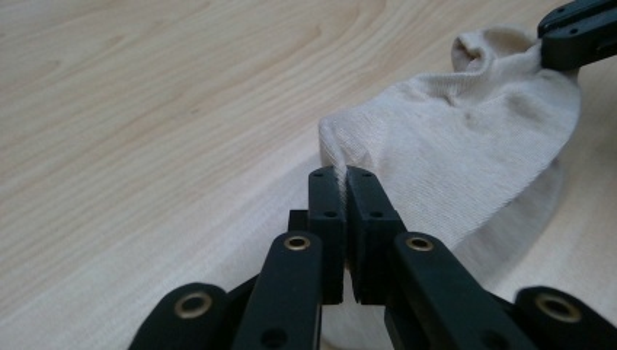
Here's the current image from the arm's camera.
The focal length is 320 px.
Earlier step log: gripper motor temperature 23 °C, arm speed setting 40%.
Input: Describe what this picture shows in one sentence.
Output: Black gripper fingers hold one end of a pale, sock-like piece of fabric over a light wood-grain surface, while another black gripper holds it at the upper right.
Input: How far back from the spot at pixel (466, 201) is the spot at pixel (560, 283) along the optical axis? Tell me briefly.
Output: Roughly 0.040m farther from the camera.
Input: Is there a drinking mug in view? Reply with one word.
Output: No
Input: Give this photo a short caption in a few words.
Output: Two black grippers holding pale fabric
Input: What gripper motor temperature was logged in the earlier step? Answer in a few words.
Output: 23 °C
